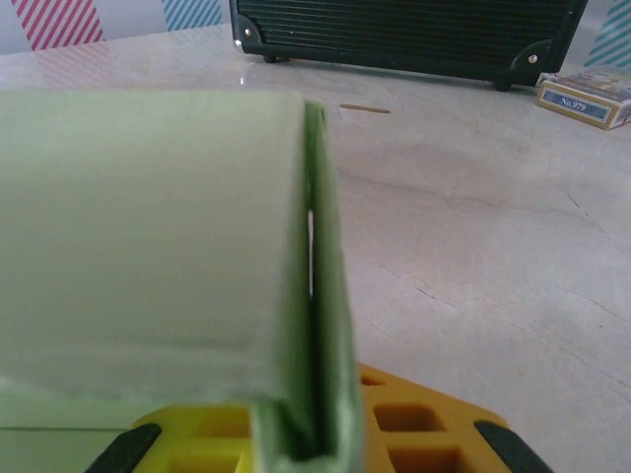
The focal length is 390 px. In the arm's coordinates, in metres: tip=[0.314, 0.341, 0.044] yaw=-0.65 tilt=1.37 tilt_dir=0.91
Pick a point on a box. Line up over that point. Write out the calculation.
Box: at (593, 96)
Where the gripper would land: (314, 443)
Gap right in the image ≈ 0.203 m
Gap up in the image ≈ 0.231 m
Image right, in the arm's axes = (cos(yaw), sin(yaw)) = (cos(-0.65), sin(-0.65)) = (0.796, -0.605)
Image up, in the arm's axes = (-sin(yaw), cos(yaw)) = (0.605, 0.796)
Move = gap right × image right + gap up × image up = 0.203 × (0.796, -0.605) + 0.231 × (0.605, 0.796) = (0.301, 0.061) m
Goal = tip + move = (0.314, 0.341) + (0.301, 0.061) = (0.615, 0.402) m
Distance to move = √(0.301² + 0.061²) = 0.307 m
Lined up to begin with (within 0.02 m)? 0.307 ≥ 0.02, so no
